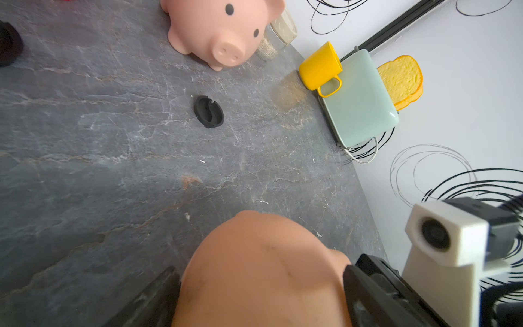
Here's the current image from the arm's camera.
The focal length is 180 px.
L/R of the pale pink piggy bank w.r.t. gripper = Left
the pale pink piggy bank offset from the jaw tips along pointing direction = 14.5 cm
